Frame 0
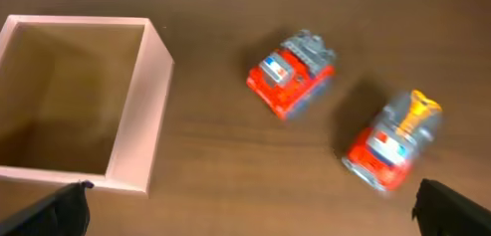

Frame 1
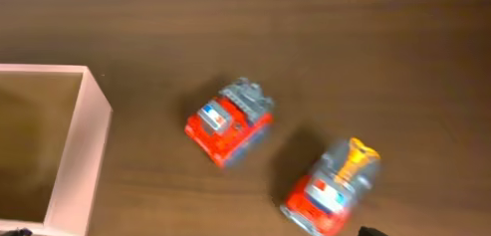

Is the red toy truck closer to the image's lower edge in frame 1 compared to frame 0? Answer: Yes
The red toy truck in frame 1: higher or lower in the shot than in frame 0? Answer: Lower
